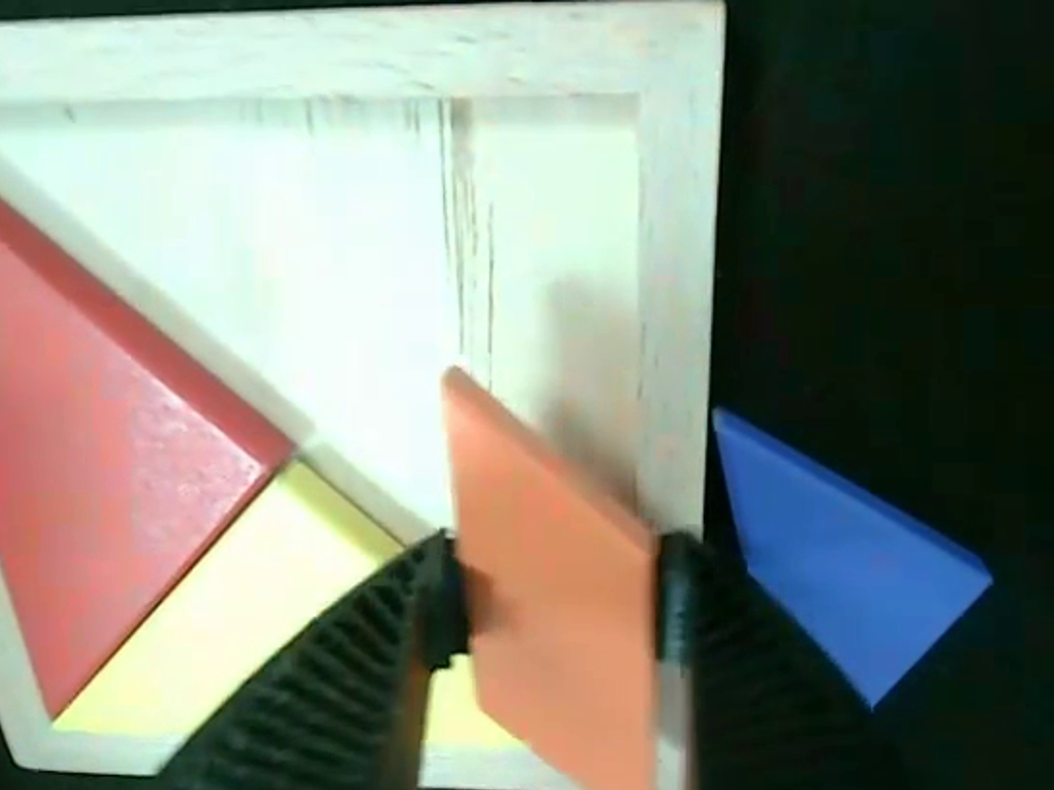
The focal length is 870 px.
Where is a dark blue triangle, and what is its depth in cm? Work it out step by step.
Pixel: (823, 550)
Edges: (713, 421), (935, 643)
Size in pixels = sqrt((935 - 713)^2 + (643 - 421)^2) = 314 px
Real size: about 4.9 cm
Distance = focal length * real size / size in pixels = 870 * 4.9 / 314 = 13.6 cm
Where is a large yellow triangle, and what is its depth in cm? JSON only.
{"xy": [257, 617], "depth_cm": 14.6}
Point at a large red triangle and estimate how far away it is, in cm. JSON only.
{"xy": [81, 444], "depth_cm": 13.3}
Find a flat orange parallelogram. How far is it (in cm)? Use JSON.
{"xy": [553, 617], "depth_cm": 12.3}
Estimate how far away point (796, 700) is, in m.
0.096
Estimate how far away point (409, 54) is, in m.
0.111
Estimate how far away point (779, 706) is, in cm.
9.5
